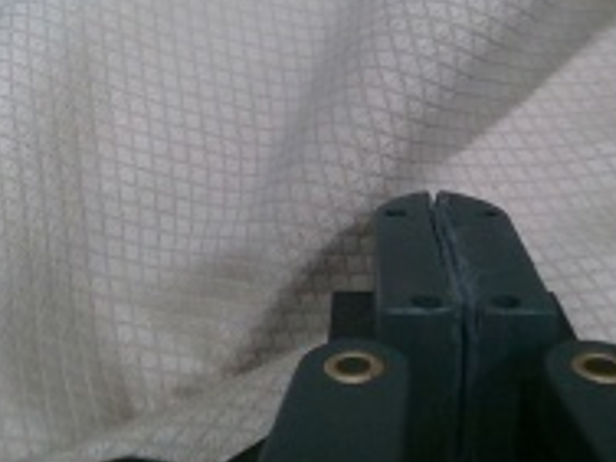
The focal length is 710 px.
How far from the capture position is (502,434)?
0.076m

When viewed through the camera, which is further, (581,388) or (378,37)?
(378,37)

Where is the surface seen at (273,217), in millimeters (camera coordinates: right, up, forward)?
(-6, 2, 121)

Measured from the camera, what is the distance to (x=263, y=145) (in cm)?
12.7

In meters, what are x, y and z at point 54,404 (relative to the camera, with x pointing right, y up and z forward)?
(-0.040, -0.028, 0.117)

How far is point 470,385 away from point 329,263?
46 millimetres

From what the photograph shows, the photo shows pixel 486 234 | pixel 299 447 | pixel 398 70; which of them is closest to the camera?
pixel 299 447

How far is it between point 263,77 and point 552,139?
0.175 ft

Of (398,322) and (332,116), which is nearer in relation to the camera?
(398,322)

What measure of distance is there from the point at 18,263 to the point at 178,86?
41 mm

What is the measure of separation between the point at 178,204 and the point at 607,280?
7.4 centimetres

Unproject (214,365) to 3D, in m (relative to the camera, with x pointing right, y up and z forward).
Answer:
(-0.015, -0.022, 0.117)

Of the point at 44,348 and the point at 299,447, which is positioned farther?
the point at 44,348

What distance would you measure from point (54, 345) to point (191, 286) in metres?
0.024

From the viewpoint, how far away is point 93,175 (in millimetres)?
128

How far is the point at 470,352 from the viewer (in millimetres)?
75

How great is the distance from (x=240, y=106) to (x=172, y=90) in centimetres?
1.3

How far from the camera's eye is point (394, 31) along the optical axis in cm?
12.1

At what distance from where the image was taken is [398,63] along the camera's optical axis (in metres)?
0.119

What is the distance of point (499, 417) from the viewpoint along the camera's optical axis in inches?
2.98

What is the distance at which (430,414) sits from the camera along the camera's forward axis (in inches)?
2.98

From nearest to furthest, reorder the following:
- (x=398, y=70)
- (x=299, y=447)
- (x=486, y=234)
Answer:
(x=299, y=447)
(x=486, y=234)
(x=398, y=70)

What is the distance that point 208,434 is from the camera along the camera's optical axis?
0.092m
